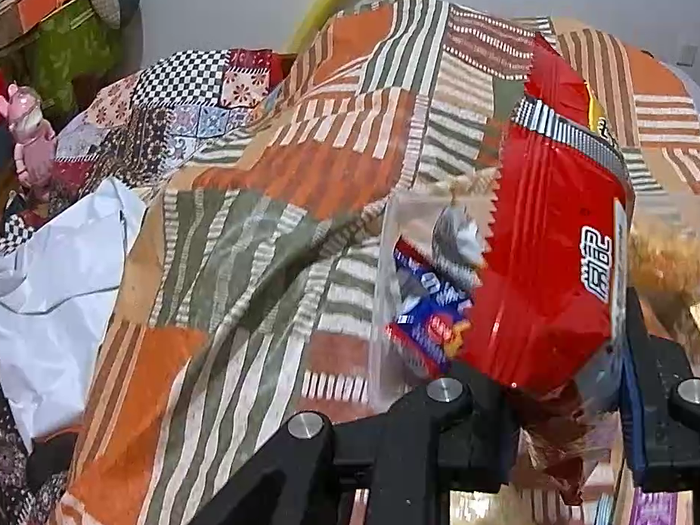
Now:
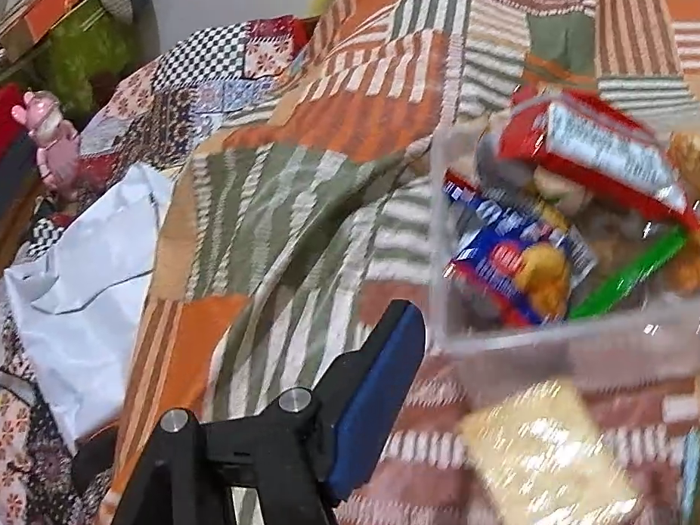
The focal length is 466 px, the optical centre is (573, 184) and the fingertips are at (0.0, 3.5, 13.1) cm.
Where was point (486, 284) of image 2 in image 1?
[420, 348]
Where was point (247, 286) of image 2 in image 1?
[207, 323]
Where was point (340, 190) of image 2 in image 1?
[299, 243]
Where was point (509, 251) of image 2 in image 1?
[443, 322]
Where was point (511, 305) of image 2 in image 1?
[439, 371]
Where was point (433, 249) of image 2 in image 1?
[375, 309]
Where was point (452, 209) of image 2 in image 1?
[398, 274]
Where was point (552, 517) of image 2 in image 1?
out of view
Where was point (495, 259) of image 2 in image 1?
[430, 327]
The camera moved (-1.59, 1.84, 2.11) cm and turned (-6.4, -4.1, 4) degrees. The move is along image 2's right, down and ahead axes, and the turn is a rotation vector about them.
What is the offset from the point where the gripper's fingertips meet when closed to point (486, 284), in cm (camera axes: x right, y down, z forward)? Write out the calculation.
In image 1: (420, 348)
Lens distortion: too large to triangulate
Estimated depth ≈ 20.7 cm
Right of the camera ≈ -4.0 cm
Down from the camera ≈ 4.6 cm
Offset = (right, down, depth) - fingertips = (-4.0, 4.6, 20.7) - (0.0, 3.5, 13.1) = (-4.0, 1.1, 7.6) cm
Between the fingers? no
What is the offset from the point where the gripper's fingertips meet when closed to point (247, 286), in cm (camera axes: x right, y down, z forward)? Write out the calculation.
In image 1: (207, 323)
Lens distortion: too large to triangulate
Estimated depth ≈ 23.7 cm
Right of the camera ≈ -20.7 cm
Down from the camera ≈ 6.5 cm
Offset = (right, down, depth) - fingertips = (-20.7, 6.5, 23.7) - (0.0, 3.5, 13.1) = (-20.7, 3.0, 10.6) cm
Between the fingers? no
